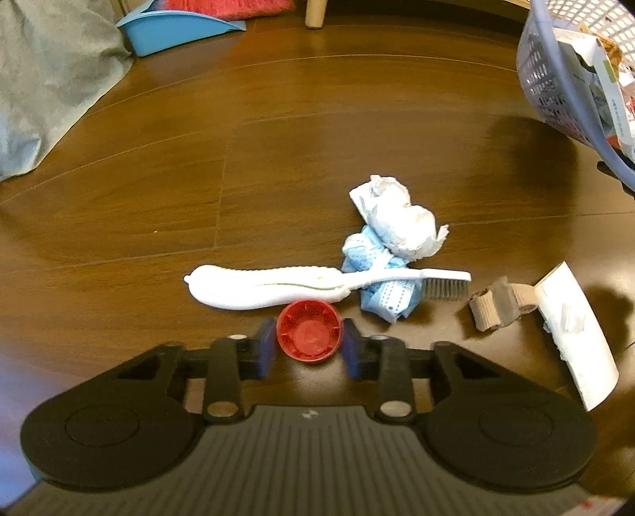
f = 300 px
Prompt: Quick one: depth of the spot at pixel [460, 281], in centimeters? Leave out the unit.
Response: 14.1

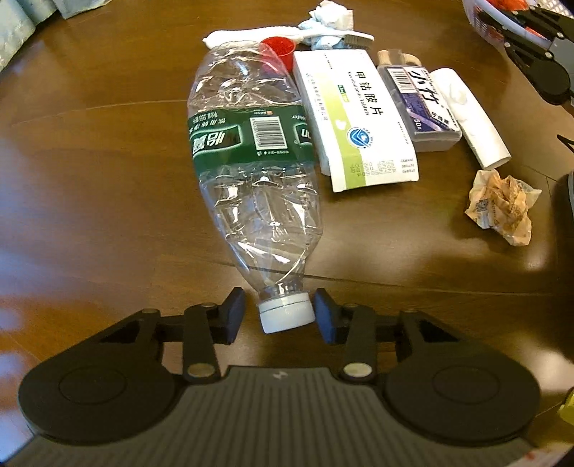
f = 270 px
Prompt: Quick one: depth of the spot at pixel [434, 30], in centimeters? Leave out the unit.
Response: 25.0

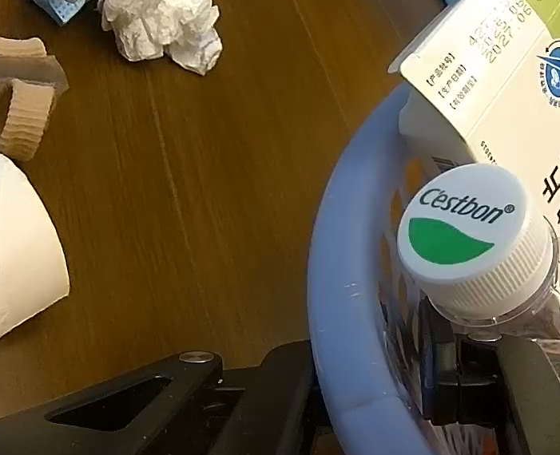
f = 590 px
Prompt: Quick one: depth of the spot at pixel [546, 156], in centimeters? Leave out the unit.
Response: 14.7

